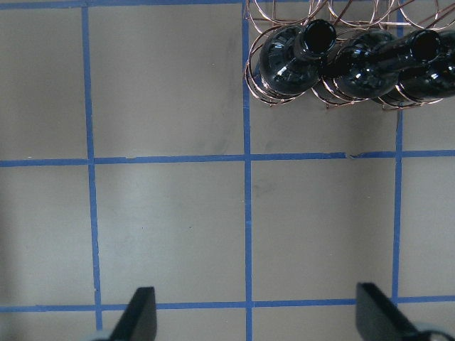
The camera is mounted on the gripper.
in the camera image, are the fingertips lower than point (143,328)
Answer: No.
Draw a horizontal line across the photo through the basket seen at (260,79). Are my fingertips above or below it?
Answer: The fingertips appear below the basket seen at (260,79) in the photo.
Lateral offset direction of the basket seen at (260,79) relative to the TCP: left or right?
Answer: Right!
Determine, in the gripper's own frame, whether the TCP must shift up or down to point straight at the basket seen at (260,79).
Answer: Move up.
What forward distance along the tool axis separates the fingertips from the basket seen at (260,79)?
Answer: Something like 239 mm.
